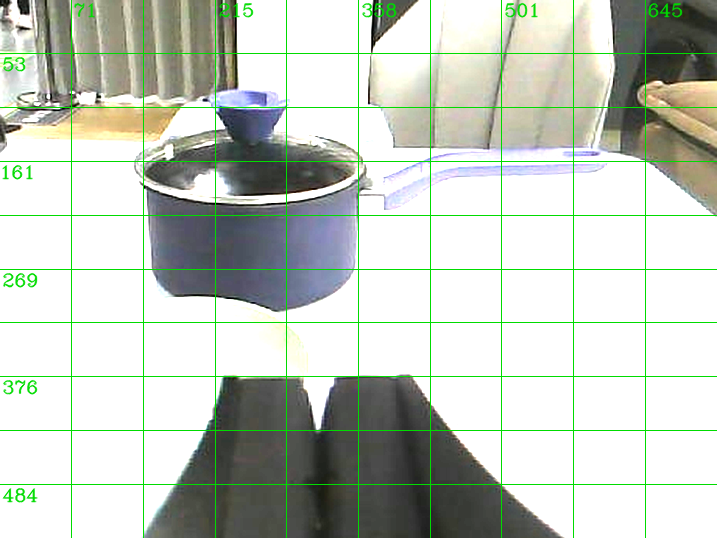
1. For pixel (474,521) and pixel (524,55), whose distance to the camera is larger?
pixel (524,55)
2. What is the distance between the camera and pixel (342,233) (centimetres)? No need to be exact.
55 cm
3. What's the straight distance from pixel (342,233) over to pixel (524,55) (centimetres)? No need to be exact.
112 cm
